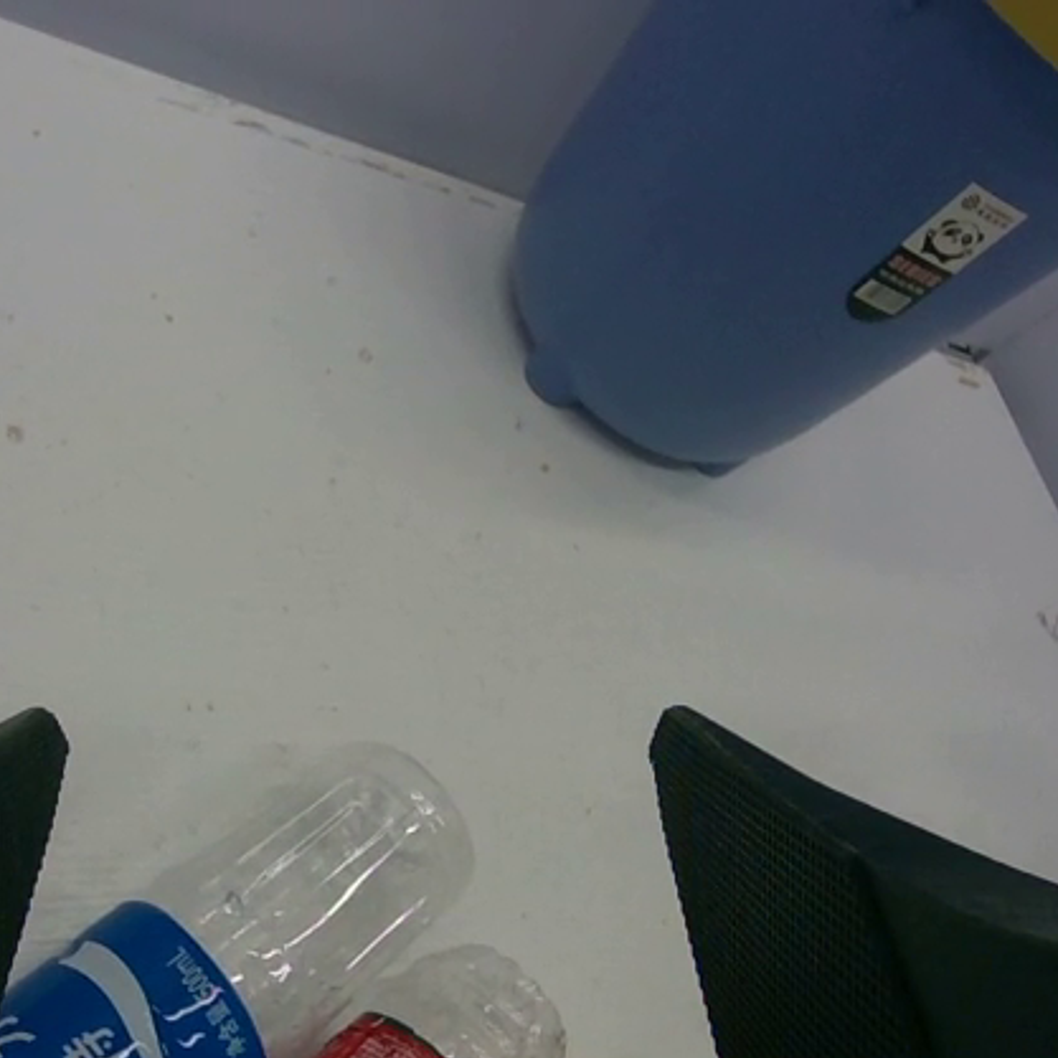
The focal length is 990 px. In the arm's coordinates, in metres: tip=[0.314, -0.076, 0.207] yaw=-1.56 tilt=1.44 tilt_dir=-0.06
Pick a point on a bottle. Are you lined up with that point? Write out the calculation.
Bottle: pixel (189, 1003)
Where the gripper would land if it went straight down: (117, 978)
Gap right in the picture ≈ 0.019 m
Gap up in the picture ≈ -0.004 m
Picture right, in the arm's axes = (cos(yaw), sin(yaw)) = (cos(-1.56), sin(-1.56)) = (0.011, -1.000)
Picture up, in the arm's axes = (-sin(yaw), cos(yaw)) = (1.000, 0.011)
Move = gap right × picture right + gap up × picture up = 0.019 × (0.011, -1.000) + (-0.004) × (1.000, 0.011) = (-0.004, -0.019) m
Goal = tip + move = (0.314, -0.076) + (-0.004, -0.019) = (0.310, -0.095) m
Distance to move = √((-0.004)² + (-0.019)²) = 0.019 m
Lined up (within 0.02 m)? 0.019 < 0.02, so yes
